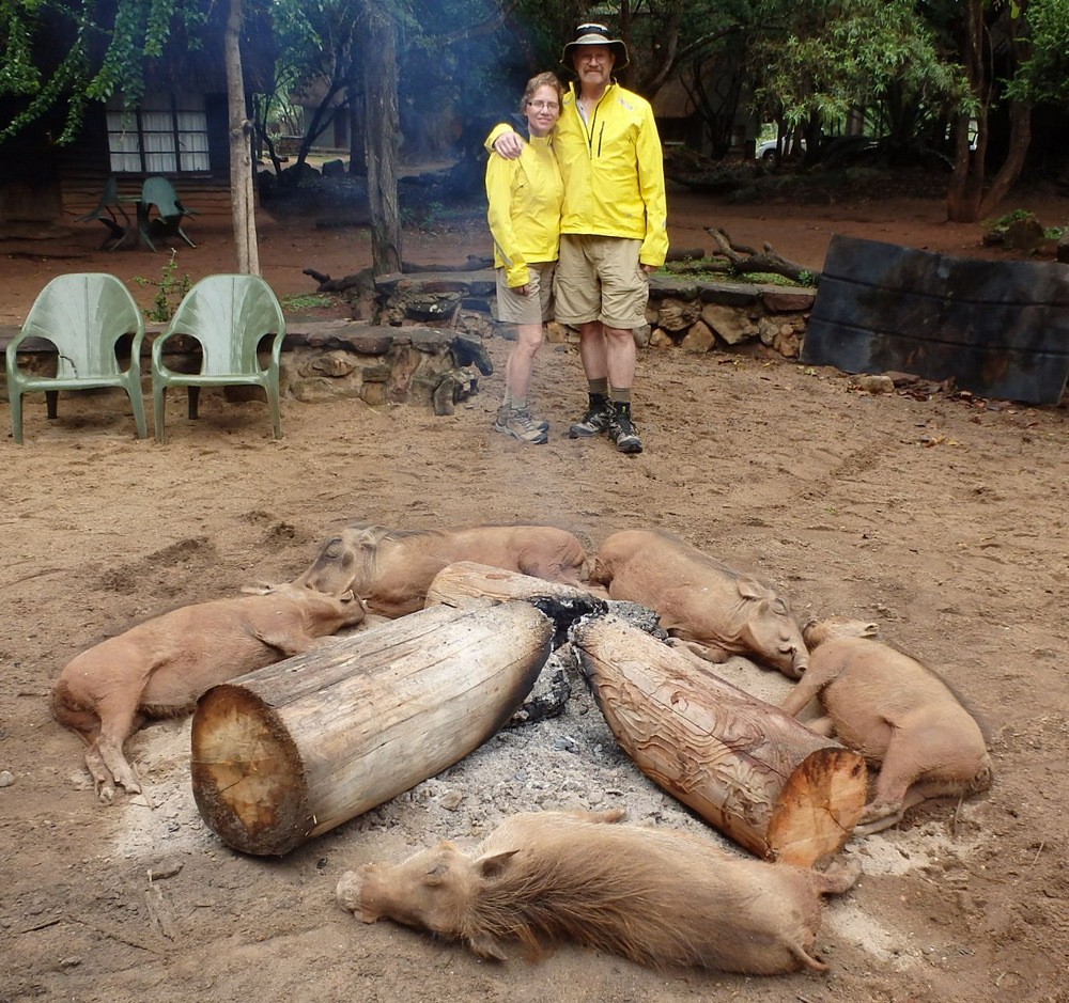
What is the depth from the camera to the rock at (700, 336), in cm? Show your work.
Opposite edges: (680, 341), (716, 341)
Real span across the line of sight ≈ 29.3 cm
Apparent span = 716 − 680 = 36 px
Focal length ≈ 1040 px
Distance = focal length × real span ÷ apparent span = 1040 × 29.3 ÷ 36 = 846.4 cm
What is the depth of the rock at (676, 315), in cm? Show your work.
Opposite edges: (657, 314), (700, 314)
Real span across the line of sight ≈ 34.7 cm
Apparent span = 700 − 657 = 43 px
Distance = focal length × real span ÷ apparent span = 1040 × 34.7 ÷ 43 = 839.3 cm
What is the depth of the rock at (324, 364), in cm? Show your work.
Opposite edges: (301, 365), (356, 366)
Real span across the line of sight ≈ 35.7 cm
Apparent span = √((356 − 301)² + (366 − 365)²) = 55 px
Distance = focal length × real span ÷ apparent span = 1040 × 35.7 ÷ 55 = 675.1 cm
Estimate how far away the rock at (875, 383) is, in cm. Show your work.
Opposite edges: (852, 385), (894, 384)
Real span across the line of sight ≈ 29.6 cm
Apparent span = √((894 − 852)² + (385 − 384)²) = 42 px
Distance = focal length × real span ÷ apparent span = 1040 × 29.6 ÷ 42 = 733.0 cm
